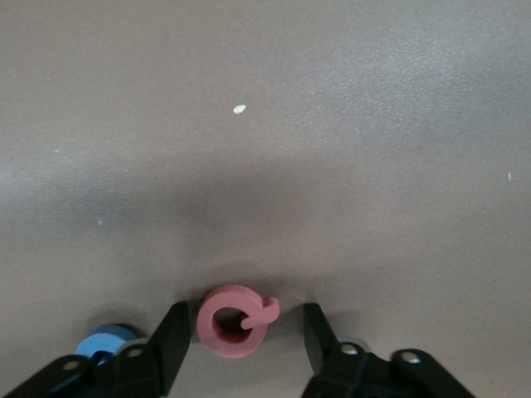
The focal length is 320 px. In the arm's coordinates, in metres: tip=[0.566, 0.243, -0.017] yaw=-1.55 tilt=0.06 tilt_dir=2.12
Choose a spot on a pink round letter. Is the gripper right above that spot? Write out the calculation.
Pink round letter: at (237, 319)
Going straight down, the gripper lands at: (246, 317)
Offset right in the picture ≈ -0.003 m
Offset up in the picture ≈ 0.004 m
Picture right, in the arm's axes = (cos(yaw), sin(yaw)) = (cos(-1.55), sin(-1.55)) = (0.021, -1.000)
Picture up, in the arm's axes = (-sin(yaw), cos(yaw)) = (1.000, 0.021)
Move = offset right × picture right + offset up × picture up = -0.003 × (0.021, -1.000) + 0.004 × (1.000, 0.021) = (0.004, 0.003) m
New position = tip + move = (0.566, 0.243) + (0.004, 0.003) = (0.570, 0.246) m
Length of the move = √(0.004² + 0.003²) = 0.005 m
Lined up (within 0.02 m)? 0.005 < 0.02, so yes
